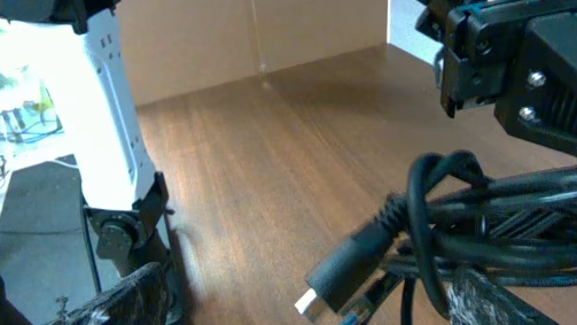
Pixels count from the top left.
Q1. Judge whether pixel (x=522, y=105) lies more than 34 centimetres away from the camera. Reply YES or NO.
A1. NO

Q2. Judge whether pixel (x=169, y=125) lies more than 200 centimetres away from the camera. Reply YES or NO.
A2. NO

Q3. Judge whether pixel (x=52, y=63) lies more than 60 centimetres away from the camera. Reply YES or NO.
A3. NO

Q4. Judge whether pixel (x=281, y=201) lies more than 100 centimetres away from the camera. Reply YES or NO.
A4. NO

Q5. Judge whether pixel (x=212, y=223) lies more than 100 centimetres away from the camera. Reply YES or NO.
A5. NO

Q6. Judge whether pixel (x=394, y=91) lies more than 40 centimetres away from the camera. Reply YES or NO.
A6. YES

